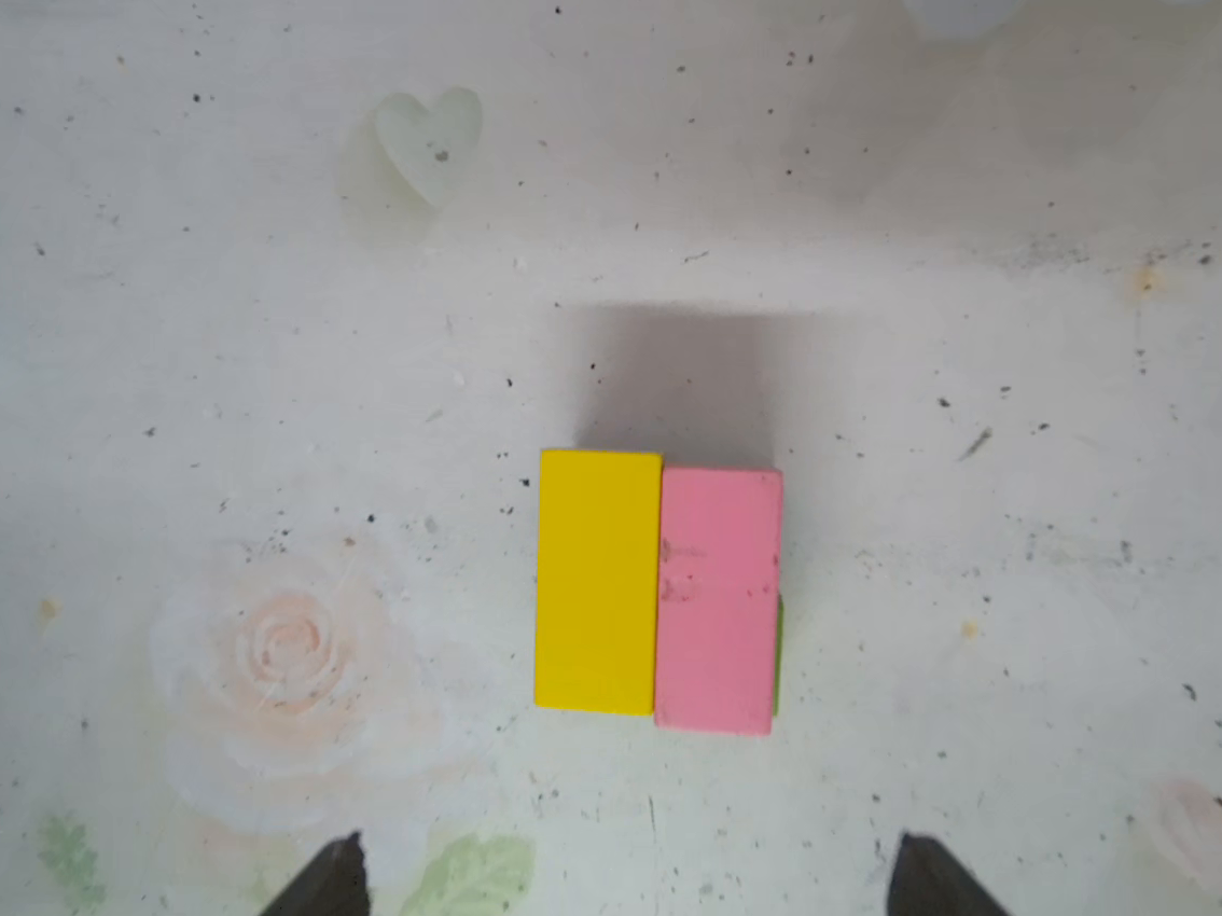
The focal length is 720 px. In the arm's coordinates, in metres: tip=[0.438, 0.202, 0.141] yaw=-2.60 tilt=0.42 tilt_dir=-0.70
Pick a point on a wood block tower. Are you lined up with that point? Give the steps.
Wood block tower: at (656, 588)
Where the gripper would land: (670, 665)
Offset right in the picture: about -0.004 m
Offset up in the picture: about 0.017 m
Picture right, in the arm's axes = (cos(yaw), sin(yaw)) = (cos(-2.60), sin(-2.60)) = (-0.857, -0.516)
Picture up, in the arm's axes = (-sin(yaw), cos(yaw)) = (0.516, -0.857)
Move = offset right * picture right + offset up * picture up = -0.004 * (-0.857, -0.516) + 0.017 * (0.516, -0.857) = (0.012, -0.013) m
Goal = tip + move = (0.438, 0.202) + (0.012, -0.013) = (0.450, 0.189) m
Length of the move = sqrt(0.012^2 + (-0.013)^2) = 0.018 m
Lined up (within 0.02 m)? 0.018 < 0.02, so yes
